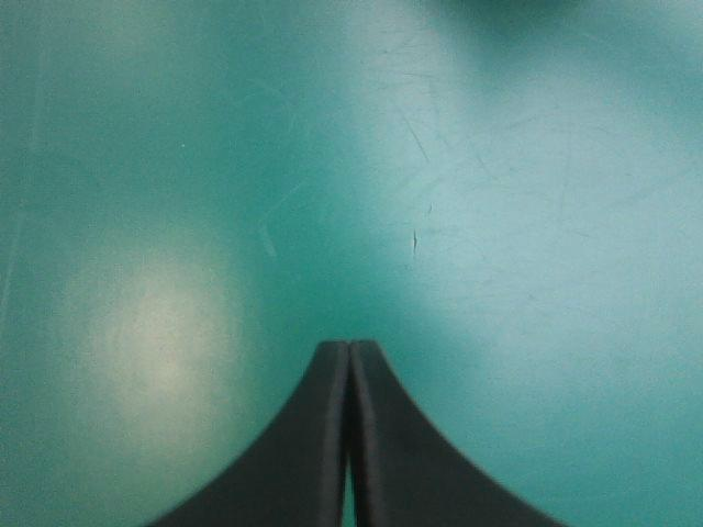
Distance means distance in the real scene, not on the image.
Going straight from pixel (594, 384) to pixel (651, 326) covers 34 millimeters.
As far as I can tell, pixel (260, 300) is 243 millimeters from the camera.
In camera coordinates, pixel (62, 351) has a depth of 247 millimeters.
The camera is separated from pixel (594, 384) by 232 millimeters.
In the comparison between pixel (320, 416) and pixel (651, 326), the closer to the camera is pixel (320, 416).
